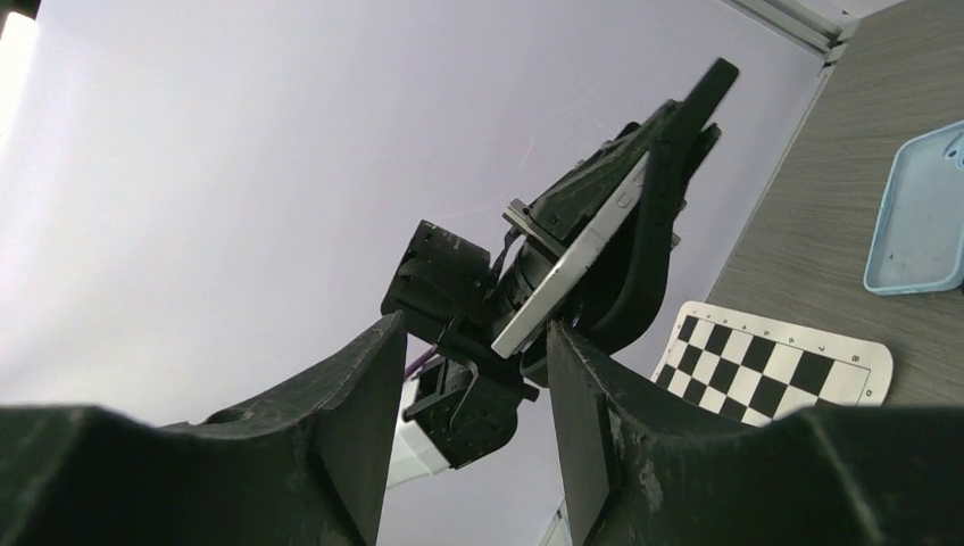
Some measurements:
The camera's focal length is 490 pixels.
[INFO] TCP approach distance the light blue case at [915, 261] (cm): 18
[INFO] L/R offset from the gripper to the light blue case (cm; count left as positive): -36
